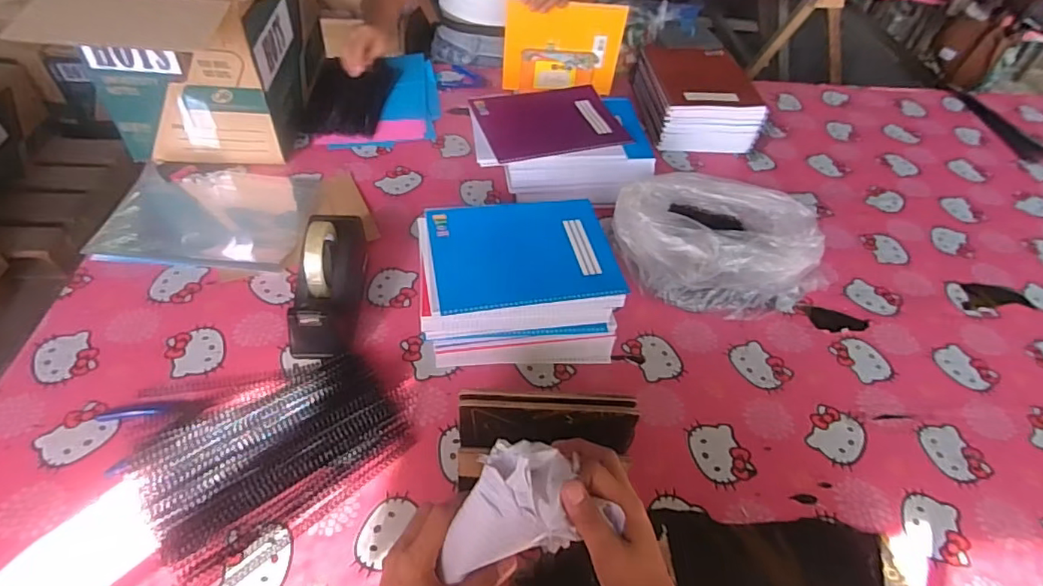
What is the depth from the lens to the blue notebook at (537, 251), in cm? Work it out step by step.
Edge pixels: (429, 273), (614, 255)
True size across the line of sight ≈ 26.2 cm
Size in pixels = sqrt((614 - 429)^2 + (273 - 255)^2) = 186 px
Focal length ≈ 550 px
Distance from the camera = focal length * true size / size in pixels = 550 * 26.2 / 186 = 77.5 cm
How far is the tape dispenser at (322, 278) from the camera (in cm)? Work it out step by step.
Edge pixels: (341, 215), (314, 359)
True size across the line of sight ≈ 20.7 cm
Size in pixels = sqrt((341 - 314)^2 + (359 - 215)^2) = 147 px
Distance from the camera = focal length * true size / size in pixels = 550 * 20.7 / 147 = 77.4 cm
